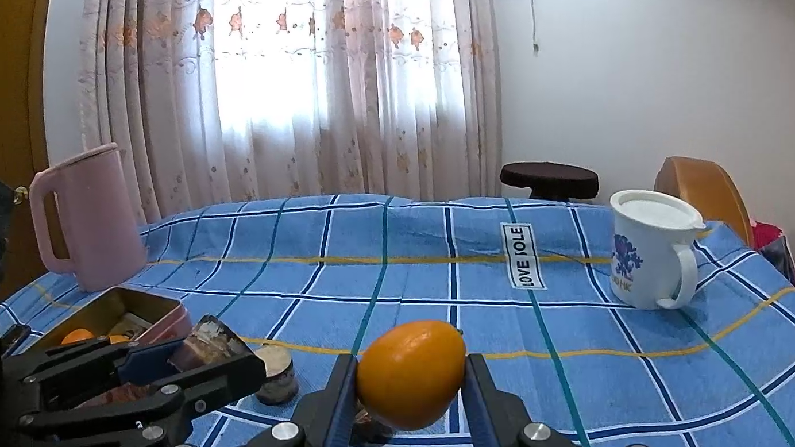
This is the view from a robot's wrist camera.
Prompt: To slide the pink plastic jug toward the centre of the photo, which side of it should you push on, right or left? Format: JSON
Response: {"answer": "left"}

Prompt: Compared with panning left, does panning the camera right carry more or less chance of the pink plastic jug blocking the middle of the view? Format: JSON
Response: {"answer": "less"}

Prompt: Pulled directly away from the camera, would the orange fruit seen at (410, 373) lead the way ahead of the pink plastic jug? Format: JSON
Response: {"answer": "no"}

